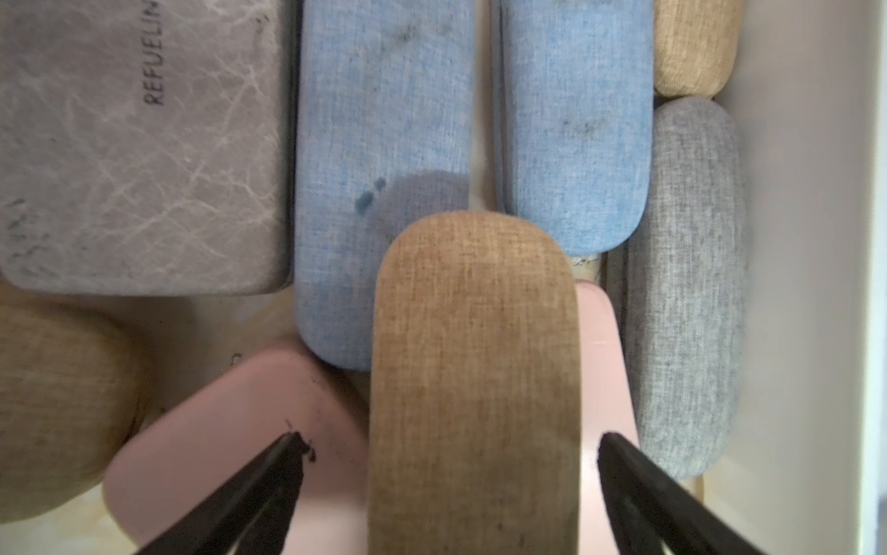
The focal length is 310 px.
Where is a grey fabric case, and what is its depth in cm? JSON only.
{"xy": [685, 251], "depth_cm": 12.8}
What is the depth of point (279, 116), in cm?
9.3
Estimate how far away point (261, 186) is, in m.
0.091
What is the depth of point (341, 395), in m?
0.110
